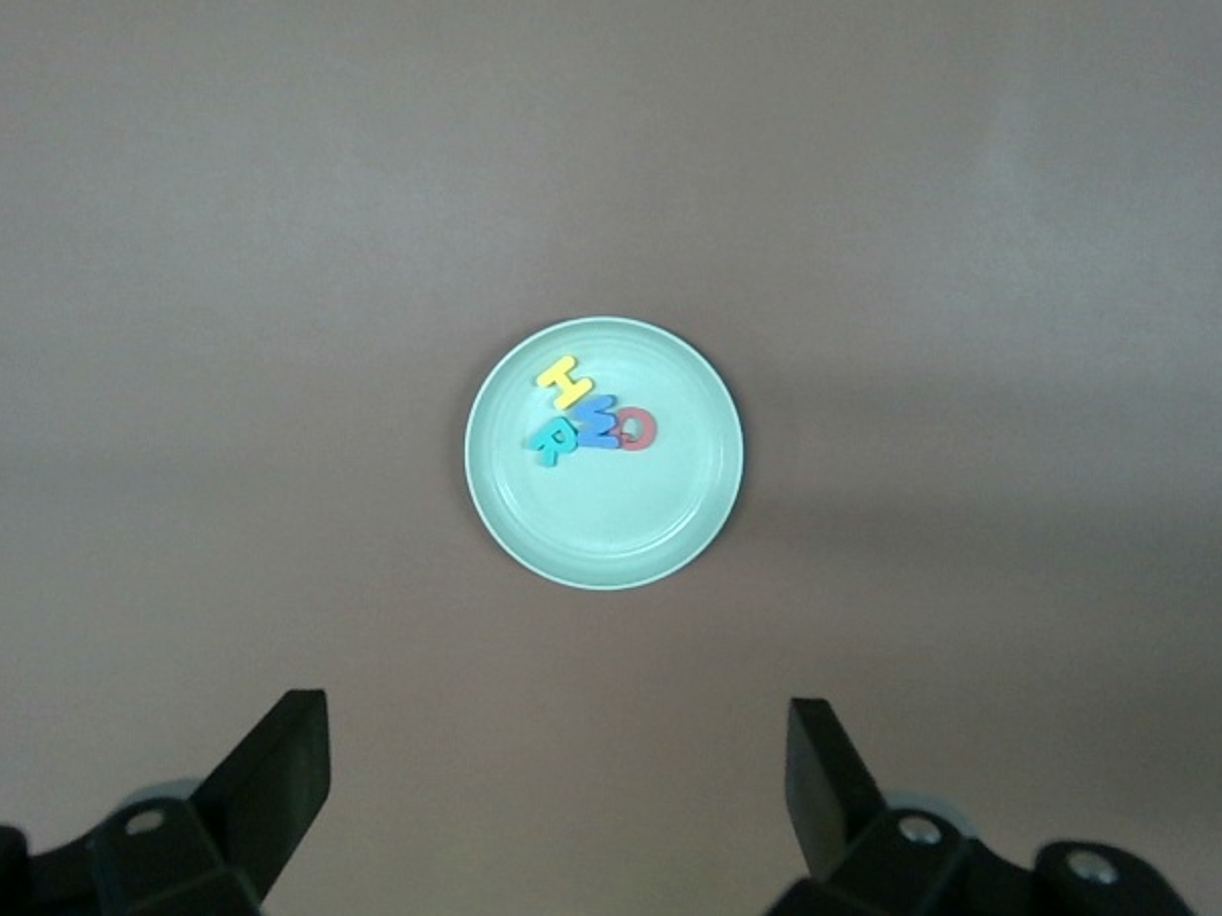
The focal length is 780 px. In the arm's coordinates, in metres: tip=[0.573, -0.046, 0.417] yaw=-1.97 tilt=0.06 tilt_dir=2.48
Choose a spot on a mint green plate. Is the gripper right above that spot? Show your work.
Mint green plate: pixel (604, 518)
Where the gripper would land: (603, 444)
Error right in the picture ≈ 0.000 m
Error up in the picture ≈ -0.057 m
Picture right, in the arm's axes = (cos(yaw), sin(yaw)) = (cos(-1.97), sin(-1.97)) = (-0.389, -0.921)
Picture up, in the arm's axes = (-sin(yaw), cos(yaw)) = (0.921, -0.389)
Move = error right × picture right + error up × picture up = 0.000 × (-0.389, -0.921) + (-0.057) × (0.921, -0.389) = (-0.052, 0.022) m
Goal = tip + move = (0.573, -0.046) + (-0.052, 0.022) = (0.521, -0.024) m
Length of the move = √((-0.052)² + 0.022²) = 0.056 m
Lined up (within 0.02 m)? 0.056 ≥ 0.02, so no
